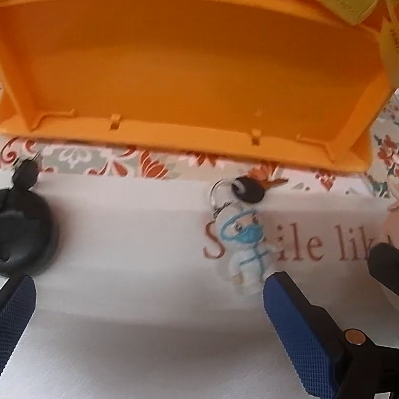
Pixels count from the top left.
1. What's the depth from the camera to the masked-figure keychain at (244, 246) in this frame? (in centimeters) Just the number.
15.7
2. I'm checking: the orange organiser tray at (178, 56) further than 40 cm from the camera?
No.
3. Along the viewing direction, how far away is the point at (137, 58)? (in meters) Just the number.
0.146
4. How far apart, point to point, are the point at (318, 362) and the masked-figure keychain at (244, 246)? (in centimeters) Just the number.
8.9
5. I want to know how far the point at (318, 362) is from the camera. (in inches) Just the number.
2.8
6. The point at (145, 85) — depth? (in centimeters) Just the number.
16.5
